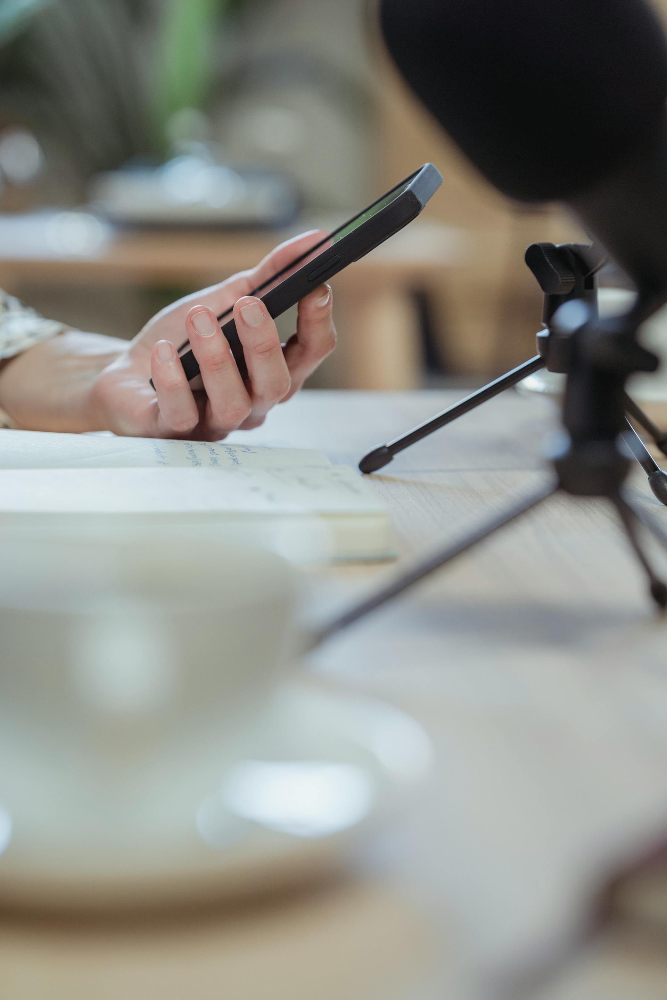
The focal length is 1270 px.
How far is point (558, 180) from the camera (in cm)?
43.2
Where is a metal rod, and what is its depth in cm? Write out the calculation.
Position in the image: (430, 566)
Edge pixels: (308, 646), (554, 486)
Size in pixels = √((554 − 308)² + (646 − 486)²) = 293 px
Real size ≈ 9.7 cm
Distance from the camera = focal length × real size / size in pixels = 1270 × 9.7 / 293 = 42.0 cm
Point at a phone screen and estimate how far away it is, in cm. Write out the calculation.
Position in the image: (322, 245)
Edge pixels: (178, 349), (416, 171)
Size in pixels = √((416 − 178)² + (349 − 171)²) = 297 px
Real size ≈ 13.2 cm
Distance from the camera = focal length × real size / size in pixels = 1270 × 13.2 / 297 = 56.4 cm
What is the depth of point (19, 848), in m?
0.34
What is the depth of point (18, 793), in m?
0.35
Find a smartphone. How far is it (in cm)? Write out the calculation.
Position in the image: (329, 257)
Edge pixels: (151, 383), (439, 173)
Size in pixels = √((439 − 151)² + (383 − 173)²) = 356 px
Real size ≈ 14.9 cm
Distance from the camera = focal length × real size / size in pixels = 1270 × 14.9 / 356 = 53.2 cm
